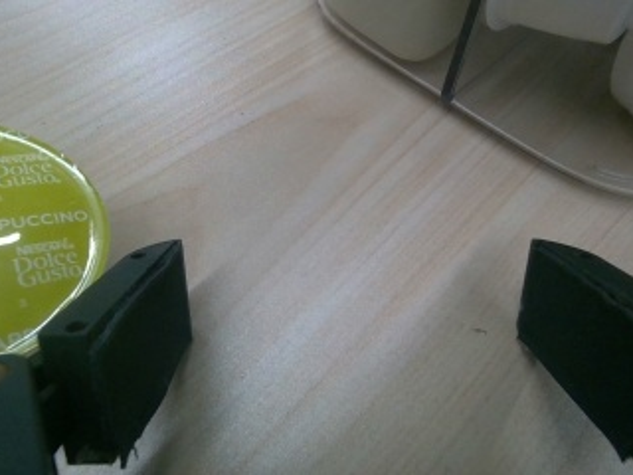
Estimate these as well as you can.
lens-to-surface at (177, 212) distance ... 12cm
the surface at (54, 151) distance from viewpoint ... 9cm
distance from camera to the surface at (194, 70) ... 15cm
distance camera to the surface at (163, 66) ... 15cm
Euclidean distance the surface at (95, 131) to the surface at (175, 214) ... 4cm
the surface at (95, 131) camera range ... 13cm
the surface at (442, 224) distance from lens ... 12cm
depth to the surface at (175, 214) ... 12cm
